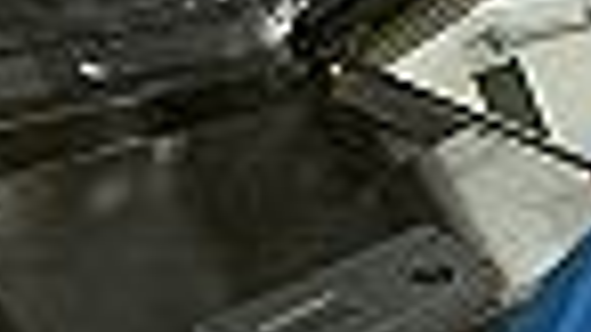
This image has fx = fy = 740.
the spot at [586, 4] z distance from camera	101.7 centimeters
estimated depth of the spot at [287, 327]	45.7 centimeters
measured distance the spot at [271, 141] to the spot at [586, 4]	54.4 centimeters
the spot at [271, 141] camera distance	75.5 centimeters
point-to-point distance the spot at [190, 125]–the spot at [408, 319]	39.1 centimeters
